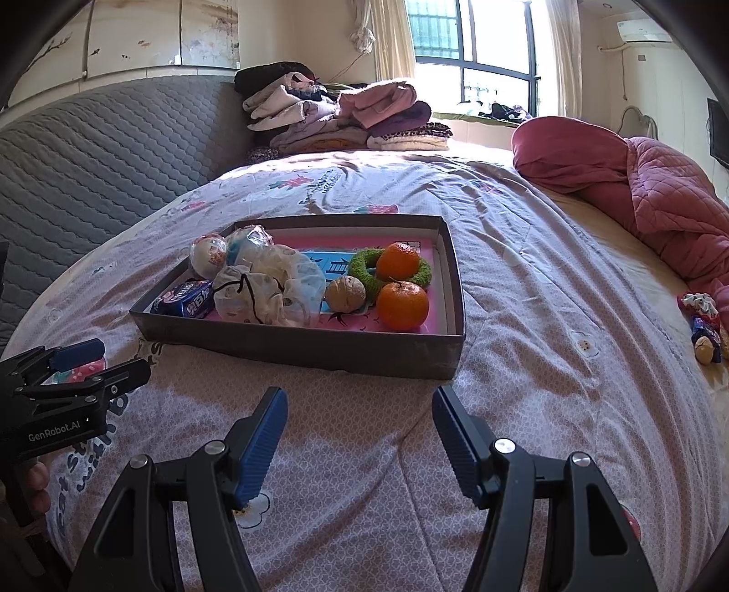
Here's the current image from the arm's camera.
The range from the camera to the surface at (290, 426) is 153 millimetres.
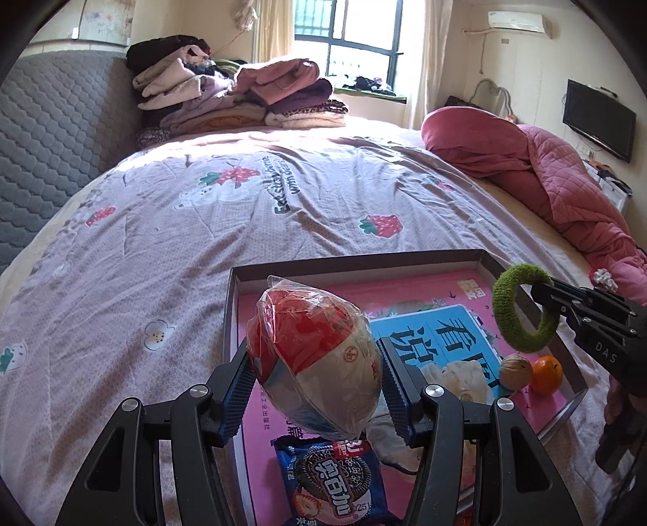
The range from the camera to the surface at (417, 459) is 94 millimetres.
